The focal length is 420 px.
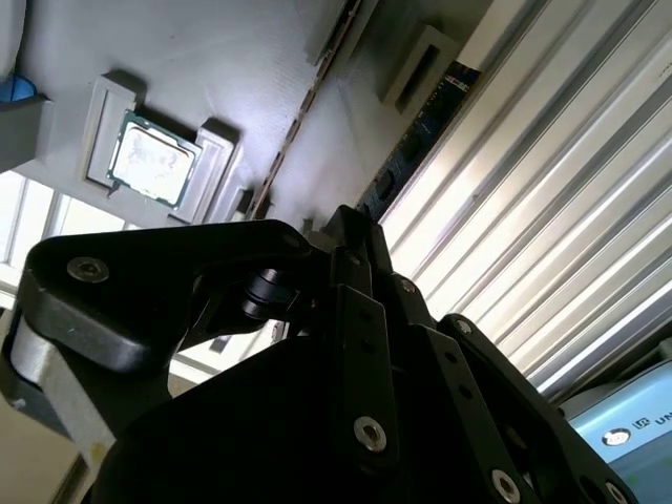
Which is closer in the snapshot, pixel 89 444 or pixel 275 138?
pixel 89 444

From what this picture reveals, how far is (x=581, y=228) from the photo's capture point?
23.4 cm

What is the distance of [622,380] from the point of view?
0.888 ft

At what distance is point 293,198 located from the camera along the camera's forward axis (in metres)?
0.22

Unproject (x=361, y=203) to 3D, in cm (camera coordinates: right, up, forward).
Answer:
(1.0, 1.9, 16.0)

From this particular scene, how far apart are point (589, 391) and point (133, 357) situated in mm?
312

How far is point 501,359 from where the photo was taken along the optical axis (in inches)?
4.24

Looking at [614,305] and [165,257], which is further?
[614,305]

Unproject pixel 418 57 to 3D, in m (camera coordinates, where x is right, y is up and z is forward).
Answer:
(0.034, 0.079, 0.169)

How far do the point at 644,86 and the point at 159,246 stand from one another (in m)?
0.23

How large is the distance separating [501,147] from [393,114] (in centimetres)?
6.0

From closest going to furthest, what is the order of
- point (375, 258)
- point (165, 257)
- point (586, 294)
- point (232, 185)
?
1. point (165, 257)
2. point (375, 258)
3. point (232, 185)
4. point (586, 294)

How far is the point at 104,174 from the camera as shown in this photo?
0.670 feet

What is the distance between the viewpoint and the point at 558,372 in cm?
29.1

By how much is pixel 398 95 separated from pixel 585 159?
11.1 cm

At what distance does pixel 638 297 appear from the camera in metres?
0.26

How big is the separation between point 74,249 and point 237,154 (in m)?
0.14

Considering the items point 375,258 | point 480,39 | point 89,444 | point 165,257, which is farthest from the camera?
point 480,39

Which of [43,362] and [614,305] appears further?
[614,305]

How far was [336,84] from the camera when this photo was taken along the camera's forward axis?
7.55 inches

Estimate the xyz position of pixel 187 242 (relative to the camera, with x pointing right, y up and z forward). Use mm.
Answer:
(-32, 2, 89)

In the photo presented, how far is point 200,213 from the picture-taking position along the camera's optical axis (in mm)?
215

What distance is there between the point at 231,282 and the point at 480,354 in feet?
0.21
